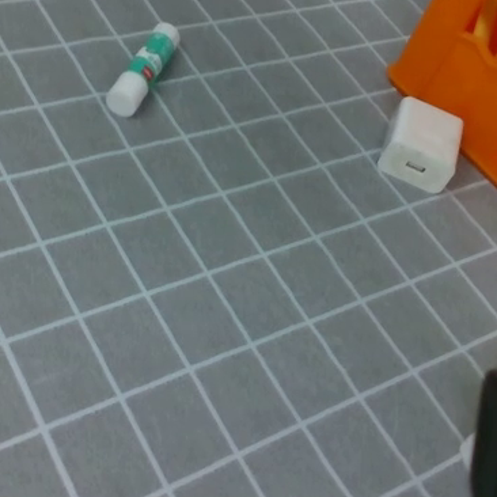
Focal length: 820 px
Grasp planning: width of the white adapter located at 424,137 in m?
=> 0.049 metres.
